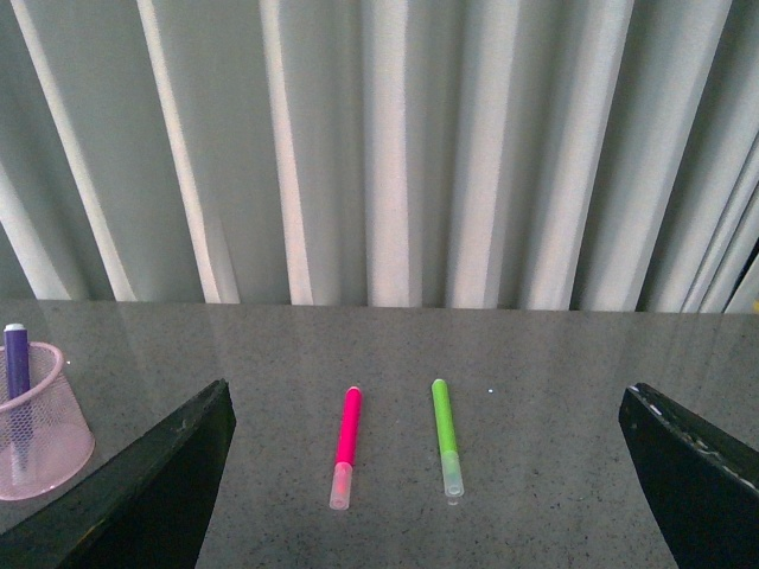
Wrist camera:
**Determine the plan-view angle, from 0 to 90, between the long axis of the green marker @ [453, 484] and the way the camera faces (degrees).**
1 degree

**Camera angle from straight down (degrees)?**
62 degrees

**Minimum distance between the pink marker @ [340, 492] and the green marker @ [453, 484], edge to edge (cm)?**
7.2 centimeters

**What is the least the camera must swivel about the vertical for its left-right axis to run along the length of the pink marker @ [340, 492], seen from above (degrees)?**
87 degrees

